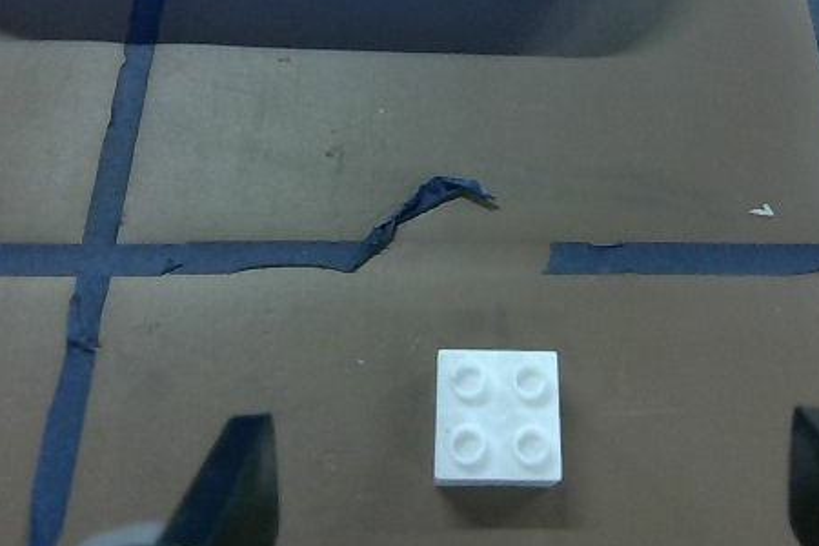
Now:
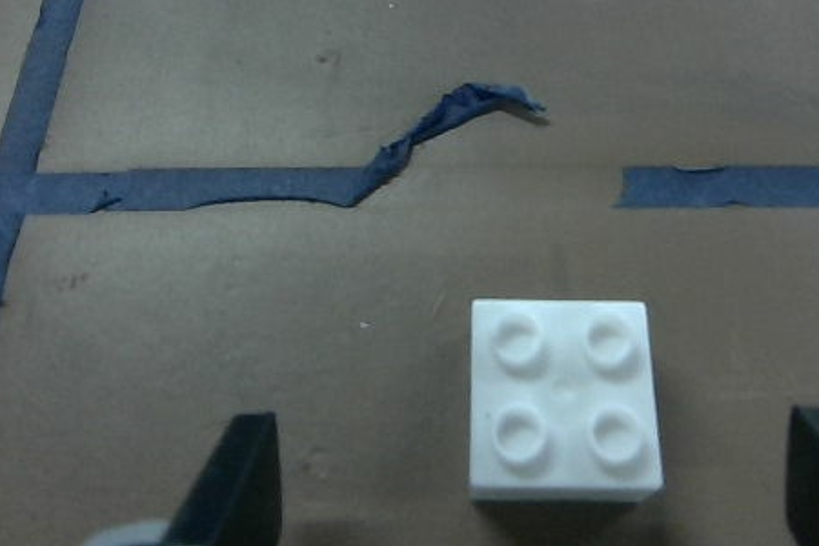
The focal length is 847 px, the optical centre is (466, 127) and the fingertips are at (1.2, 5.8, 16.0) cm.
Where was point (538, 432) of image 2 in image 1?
[480, 442]
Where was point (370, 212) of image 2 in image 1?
[365, 276]
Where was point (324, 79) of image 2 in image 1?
[331, 170]
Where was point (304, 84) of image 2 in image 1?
[316, 175]
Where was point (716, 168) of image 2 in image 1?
[618, 244]
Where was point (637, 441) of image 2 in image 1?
[546, 449]
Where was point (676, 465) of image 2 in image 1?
[578, 461]
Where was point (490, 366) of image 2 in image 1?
[449, 397]
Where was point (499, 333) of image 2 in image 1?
[456, 375]
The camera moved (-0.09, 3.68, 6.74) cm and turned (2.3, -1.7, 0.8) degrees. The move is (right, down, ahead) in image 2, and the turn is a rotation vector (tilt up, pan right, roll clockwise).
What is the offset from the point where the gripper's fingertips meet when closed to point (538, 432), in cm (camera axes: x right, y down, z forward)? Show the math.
In image 1: (480, 442)
Lens distortion: small
With the camera's turn undone = (480, 442) rotated by (-2.3, 1.7, -0.8) degrees = (510, 481)
Disparity in y = 481 - 432 = 49 px
Pixels from centre = 481 - 127 = 354 px
Depth = (focal length · move down - pixels from centre · move ahead) / disparity = (847 · 3.68 - 354 · 6.74) / 49 = (3116.96 - 2385.96) / 49 = 731 / 49 = 14.9 cm
Right of the camera = (x - centre x) · depth / focal length = (538 - 466) · 14.9 / 847 = 1.3 cm
Down from the camera = (y - centre y) · depth / focal length = (432 - 127) · 14.9 / 847 = 5.4 cm
From the fingertips = (right, down, depth) - fingertips = (1.3, 5.4, 14.9) - (1.2, 5.8, 16.0) = (0.1, -0.4, -1.1) cm
Is that point where the fingertips would close? yes
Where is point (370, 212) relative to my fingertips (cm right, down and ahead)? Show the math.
In image 1: (365, 276)
Lens distortion: small
With the camera's turn undone = (365, 276) rotated by (-2.3, 1.7, -0.8) degrees = (392, 312)
Disparity in y = 312 - 212 = 100 px
Pixels from centre = 312 - 127 = 185 px
Depth = (focal length · move down - pixels from centre · move ahead) / disparity = (847 · 3.68 - 185 · 6.74) / 100 = (3116.96 - 1246.9) / 100 = 1870.06 / 100 = 18.7 cm
Right of the camera = (x - centre x) · depth / focal length = (370 - 466) · 18.7 / 847 = -2.1 cm
Down from the camera = (y - centre y) · depth / focal length = (212 - 127) · 18.7 / 847 = 1.9 cm
From the fingertips = (right, down, depth) - fingertips = (-2.1, 1.9, 18.7) - (1.2, 5.8, 16.0) = (-3.3, -3.9, 2.7) cm
Is that point where the fingertips would close? no
